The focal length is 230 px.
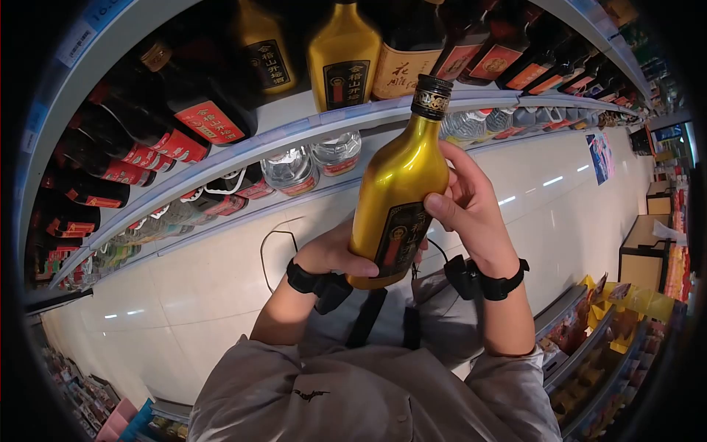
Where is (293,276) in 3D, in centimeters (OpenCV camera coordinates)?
(-9.3, 8.0, 30.5)

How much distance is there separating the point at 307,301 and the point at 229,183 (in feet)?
1.045

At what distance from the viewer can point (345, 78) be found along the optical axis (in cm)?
23.4

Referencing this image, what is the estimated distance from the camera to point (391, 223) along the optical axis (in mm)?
203

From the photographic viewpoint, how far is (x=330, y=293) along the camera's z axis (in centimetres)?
30.6

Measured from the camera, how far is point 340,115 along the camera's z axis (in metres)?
0.318

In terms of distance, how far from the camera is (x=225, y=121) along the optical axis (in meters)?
0.242

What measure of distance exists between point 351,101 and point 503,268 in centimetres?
29.5

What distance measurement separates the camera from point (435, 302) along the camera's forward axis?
0.411 metres

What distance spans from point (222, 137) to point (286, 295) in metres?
0.262

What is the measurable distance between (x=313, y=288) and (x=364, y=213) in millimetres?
166

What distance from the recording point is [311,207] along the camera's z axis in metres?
0.805

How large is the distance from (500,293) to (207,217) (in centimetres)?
72.2

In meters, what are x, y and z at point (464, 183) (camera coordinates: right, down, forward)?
(0.108, -0.038, 0.211)

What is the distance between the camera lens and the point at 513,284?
0.725 ft

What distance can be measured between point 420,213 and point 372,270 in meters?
0.075

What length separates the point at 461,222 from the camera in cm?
19.3

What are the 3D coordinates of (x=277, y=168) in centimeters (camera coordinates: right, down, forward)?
(-23.1, -14.7, 60.6)
